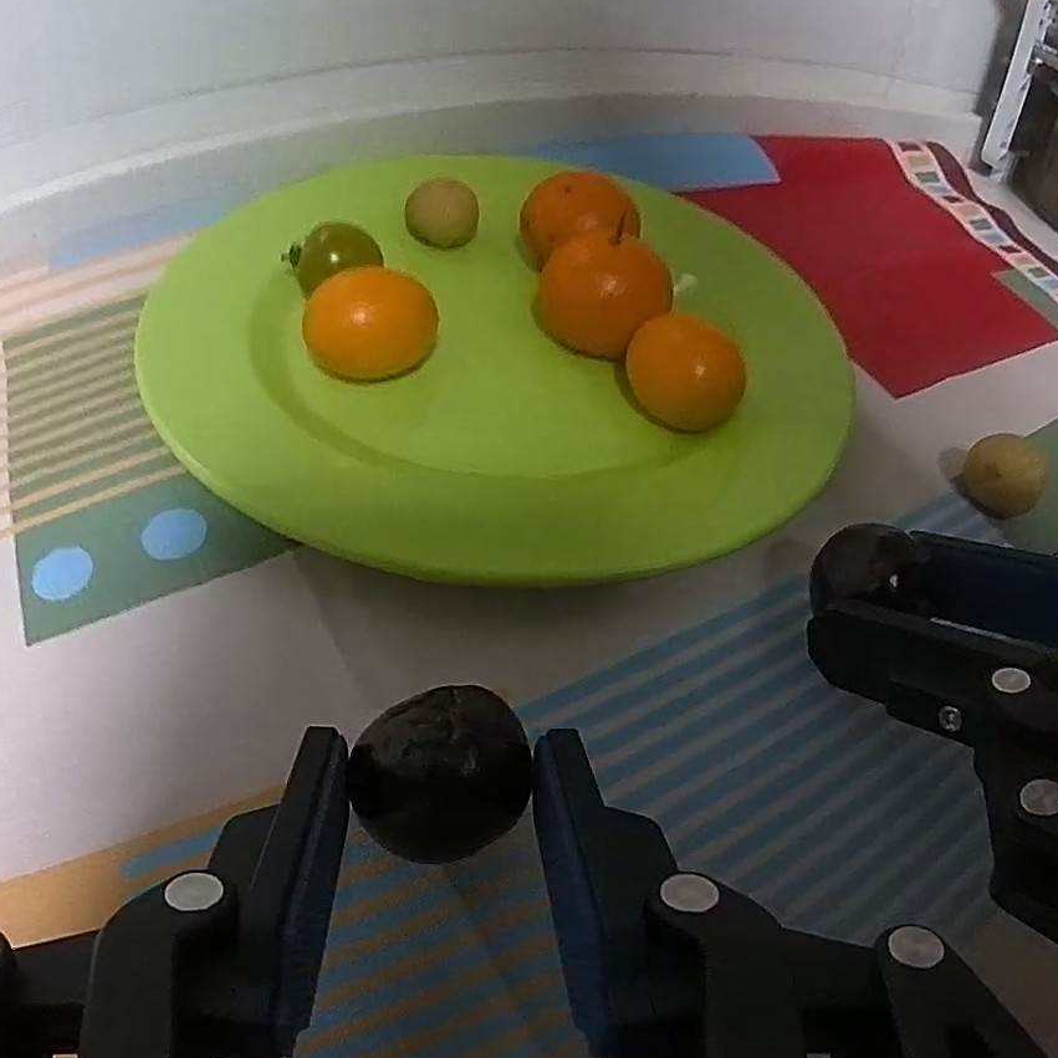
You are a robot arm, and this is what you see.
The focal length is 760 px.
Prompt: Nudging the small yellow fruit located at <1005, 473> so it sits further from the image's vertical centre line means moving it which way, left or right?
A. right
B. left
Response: A.

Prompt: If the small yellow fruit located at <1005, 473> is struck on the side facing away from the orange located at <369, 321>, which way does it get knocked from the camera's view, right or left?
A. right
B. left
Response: B.

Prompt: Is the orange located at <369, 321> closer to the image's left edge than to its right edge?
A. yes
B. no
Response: A.

